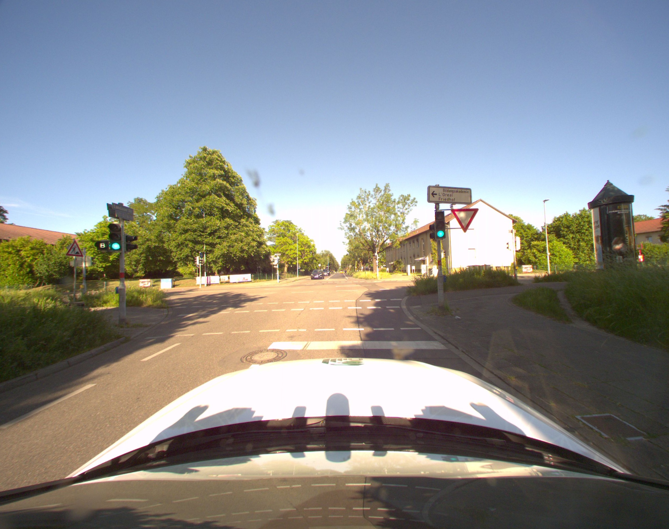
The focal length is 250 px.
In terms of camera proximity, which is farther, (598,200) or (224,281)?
(224,281)

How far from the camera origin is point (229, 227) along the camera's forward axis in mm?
29100

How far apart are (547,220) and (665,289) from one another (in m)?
40.4

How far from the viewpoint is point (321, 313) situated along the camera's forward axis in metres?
8.24

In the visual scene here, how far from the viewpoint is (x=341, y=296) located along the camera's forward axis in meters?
13.1

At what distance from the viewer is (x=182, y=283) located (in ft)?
98.0

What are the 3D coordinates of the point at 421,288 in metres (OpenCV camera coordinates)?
(3.96, 1.22, 12.04)

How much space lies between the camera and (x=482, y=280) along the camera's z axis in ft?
39.6

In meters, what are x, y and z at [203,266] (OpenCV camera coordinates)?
(-17.19, 0.41, 31.69)

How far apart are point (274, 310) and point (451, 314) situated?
233 inches

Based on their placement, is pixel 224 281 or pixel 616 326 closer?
pixel 616 326

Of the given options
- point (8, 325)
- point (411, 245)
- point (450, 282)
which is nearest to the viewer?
point (8, 325)

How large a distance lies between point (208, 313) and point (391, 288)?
456 inches

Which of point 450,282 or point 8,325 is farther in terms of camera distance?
point 450,282

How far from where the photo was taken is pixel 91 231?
101 feet

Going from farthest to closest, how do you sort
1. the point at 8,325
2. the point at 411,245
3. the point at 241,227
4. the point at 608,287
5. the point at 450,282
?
the point at 411,245
the point at 241,227
the point at 450,282
the point at 608,287
the point at 8,325

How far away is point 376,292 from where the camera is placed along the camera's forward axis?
574 inches

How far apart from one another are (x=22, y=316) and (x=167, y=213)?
2506 cm

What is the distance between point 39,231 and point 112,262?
27667 millimetres

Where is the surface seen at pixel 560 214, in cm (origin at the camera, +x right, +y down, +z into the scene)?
(2844, -616, 3209)

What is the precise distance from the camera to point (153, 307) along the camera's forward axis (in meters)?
11.3

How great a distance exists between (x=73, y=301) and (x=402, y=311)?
47.3 feet

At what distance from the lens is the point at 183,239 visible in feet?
87.4
